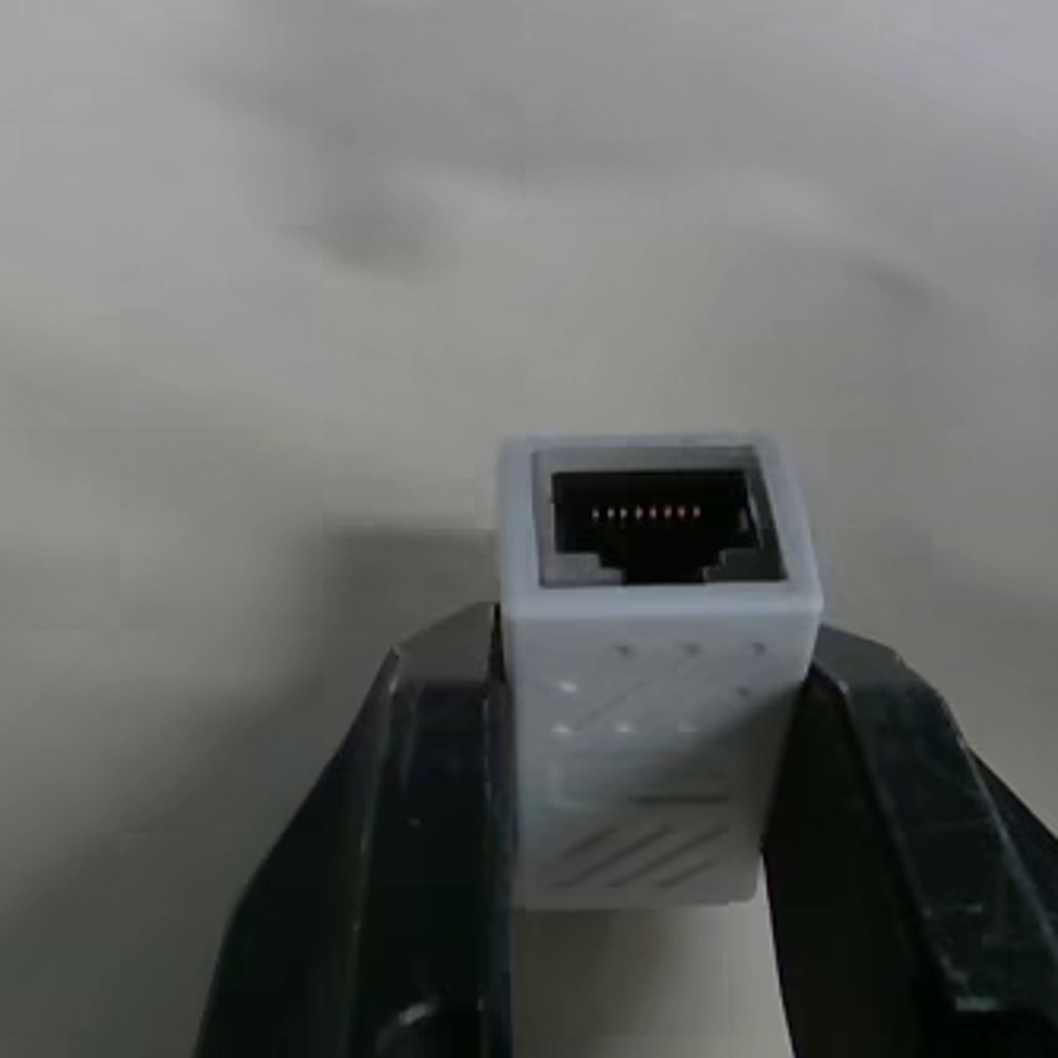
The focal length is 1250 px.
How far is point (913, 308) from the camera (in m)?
0.142
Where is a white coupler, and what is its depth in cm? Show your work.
Pixel: (660, 597)
Endpoints: (509, 676), (810, 665)
Apparent size = sqrt((810 - 509)^2 + (676 - 665)^2) = 301 px
Physical size ≈ 2.0 cm
Distance = focal length * physical size / apparent size = 1250 * 2.0 / 301 = 8.3 cm
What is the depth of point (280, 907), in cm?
6.6
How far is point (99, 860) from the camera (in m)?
0.097
